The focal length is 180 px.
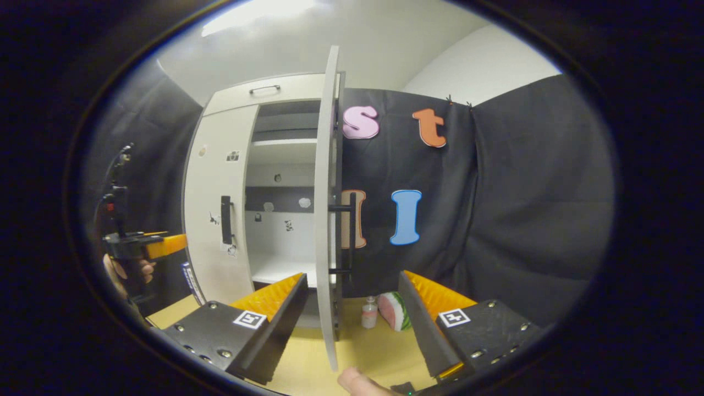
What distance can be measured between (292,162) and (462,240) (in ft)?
3.241

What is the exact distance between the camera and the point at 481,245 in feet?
2.451

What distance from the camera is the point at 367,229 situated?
2.718 ft

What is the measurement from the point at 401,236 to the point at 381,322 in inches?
19.15

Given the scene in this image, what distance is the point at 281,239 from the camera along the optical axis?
2.407 feet

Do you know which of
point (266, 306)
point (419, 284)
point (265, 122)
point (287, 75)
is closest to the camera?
point (266, 306)

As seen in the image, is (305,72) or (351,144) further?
(351,144)

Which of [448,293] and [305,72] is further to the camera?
[305,72]

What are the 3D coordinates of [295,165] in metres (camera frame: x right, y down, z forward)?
(-0.258, -0.188, 0.737)

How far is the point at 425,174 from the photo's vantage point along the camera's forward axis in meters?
0.857

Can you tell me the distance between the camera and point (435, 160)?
2.818ft

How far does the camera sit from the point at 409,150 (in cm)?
84.3

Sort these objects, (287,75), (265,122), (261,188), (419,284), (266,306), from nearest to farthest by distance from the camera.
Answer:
(266,306)
(419,284)
(287,75)
(265,122)
(261,188)

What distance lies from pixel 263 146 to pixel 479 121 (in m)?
1.240

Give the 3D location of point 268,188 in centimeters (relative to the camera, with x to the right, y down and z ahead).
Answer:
(-38.4, -7.2, 72.8)

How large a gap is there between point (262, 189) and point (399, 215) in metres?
0.663

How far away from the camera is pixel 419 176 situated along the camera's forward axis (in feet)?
2.796

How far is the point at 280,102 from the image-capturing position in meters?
0.432

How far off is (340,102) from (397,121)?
517 millimetres

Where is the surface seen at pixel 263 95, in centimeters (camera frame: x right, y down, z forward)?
(-29.2, -39.7, 41.7)

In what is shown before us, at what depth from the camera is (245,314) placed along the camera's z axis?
0.065 meters

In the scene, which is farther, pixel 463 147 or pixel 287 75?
pixel 463 147

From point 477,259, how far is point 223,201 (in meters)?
1.149
